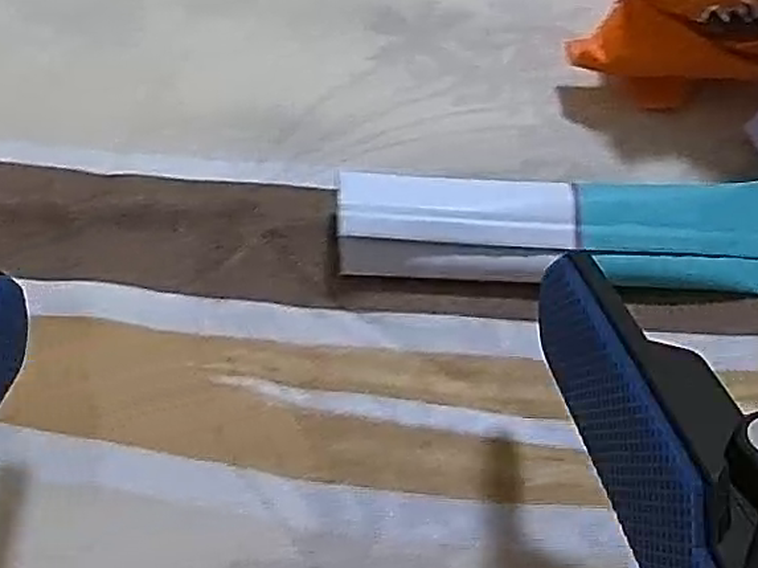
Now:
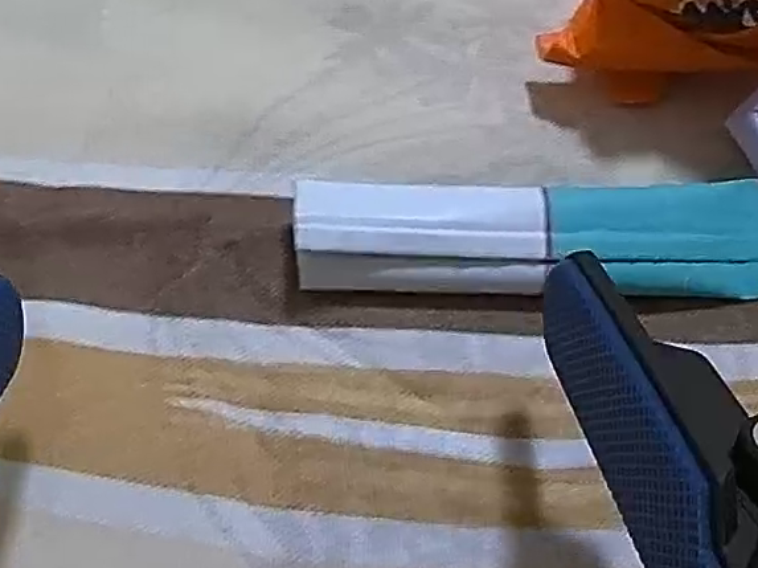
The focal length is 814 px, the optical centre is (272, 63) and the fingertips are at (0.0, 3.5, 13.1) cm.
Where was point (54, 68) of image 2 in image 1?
[101, 62]
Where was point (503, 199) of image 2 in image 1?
[535, 193]
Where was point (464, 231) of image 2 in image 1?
[499, 221]
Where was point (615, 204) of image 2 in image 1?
[639, 201]
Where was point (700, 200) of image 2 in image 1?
[718, 199]
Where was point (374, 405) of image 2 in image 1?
[410, 386]
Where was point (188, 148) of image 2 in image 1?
[231, 142]
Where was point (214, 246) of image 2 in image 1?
[259, 233]
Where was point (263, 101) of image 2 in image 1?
[304, 99]
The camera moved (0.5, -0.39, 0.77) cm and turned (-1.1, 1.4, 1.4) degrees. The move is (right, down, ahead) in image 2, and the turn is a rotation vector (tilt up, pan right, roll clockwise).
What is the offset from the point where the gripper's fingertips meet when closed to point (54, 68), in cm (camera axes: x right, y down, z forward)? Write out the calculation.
Match in image 1: (101, 62)
Lens distortion: too large to triangulate
Estimated depth ≈ 18.8 cm
Right of the camera ≈ -5.2 cm
Down from the camera ≈ 0.1 cm
Offset = (right, down, depth) − fingertips = (-5.2, 0.1, 18.8) − (0.0, 3.5, 13.1) = (-5.2, -3.4, 5.7) cm
Between the fingers? no
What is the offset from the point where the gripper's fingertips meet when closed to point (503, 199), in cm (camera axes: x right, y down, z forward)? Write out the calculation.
Match in image 1: (535, 193)
Lens distortion: small
With the camera's turn undone = (535, 193) rotated by (1.1, -1.4, -1.4) degrees = (515, 170)
Parallax in y = 170 − 199 = -29 px
Pixels from centre = 170 − 63 = 107 px
Depth = (focal length × move down − pixels from centre × move ahead) / parallax = (814 × (-0.39) − 107 × 0.77) / (-29) = (-317.46 − 82.39) / (-29) = -399.85 / (-29) = 13.8 cm
Right of the camera ≈ 4.1 cm
Down from the camera ≈ 2.4 cm
Offset = (right, down, depth) − fingertips = (4.1, 2.4, 13.8) − (0.0, 3.5, 13.1) = (4.1, -1.1, 0.7) cm
Between the fingers? maybe
